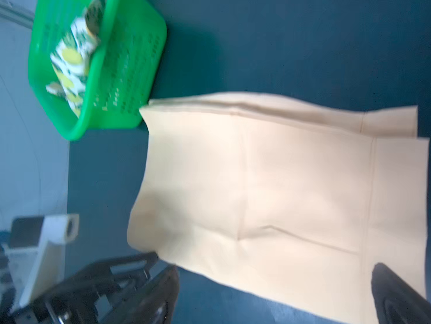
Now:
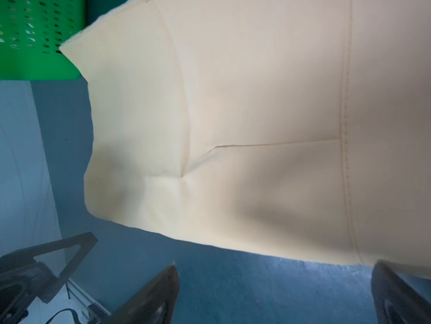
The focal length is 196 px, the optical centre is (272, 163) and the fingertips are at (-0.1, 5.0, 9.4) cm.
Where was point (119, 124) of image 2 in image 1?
[175, 178]
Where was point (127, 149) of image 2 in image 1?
[179, 199]
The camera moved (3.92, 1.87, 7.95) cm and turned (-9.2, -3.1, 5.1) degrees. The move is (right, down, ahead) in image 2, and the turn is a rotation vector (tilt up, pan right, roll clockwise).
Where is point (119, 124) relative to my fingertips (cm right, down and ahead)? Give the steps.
In image 1: (175, 178)
Lens distortion: small
Without the rotation = (175, 178) rotated by (9.2, 3.1, -5.1) degrees = (188, 154)
Parallax in x = 188 - 119 = 69 px
Pixels from centre = 188 - 272 = -84 px
Depth = (focal length · move right - pixels from centre · move ahead) / parallax = (196 · 3.92 - (-84) · 7.95) / 69 = (768.32 - (-667.8)) / 69 = 1436.12 / 69 = 20.8 cm
Right of the camera ≈ -16.3 cm
Down from the camera ≈ -4.0 cm
Offset = (right, down, depth) - fingertips = (-16.3, -4.0, 20.8) - (-0.1, 5.0, 9.4) = (-16.2, -9.0, 11.4) cm
If I closed now, would that point be between the fingertips? no
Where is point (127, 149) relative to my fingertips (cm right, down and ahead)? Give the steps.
In image 1: (179, 199)
Lens distortion: small
Without the rotation = (179, 199) rotated by (9.2, 3.1, -5.1) degrees = (195, 174)
Parallax in x = 195 - 127 = 68 px
Pixels from centre = 195 - 272 = -77 px
Depth = (focal length · move right - pixels from centre · move ahead) / parallax = (196 · 3.92 - (-77) · 7.95) / 68 = (768.32 - (-612.15)) / 68 = 1380.47 / 68 = 20.3 cm
Right of the camera ≈ -15.2 cm
Down from the camera ≈ -1.4 cm
Offset = (right, down, depth) - fingertips = (-15.2, -1.4, 20.3) - (-0.1, 5.0, 9.4) = (-15.1, -6.4, 10.9) cm
If I closed now, would that point be between the fingertips? no
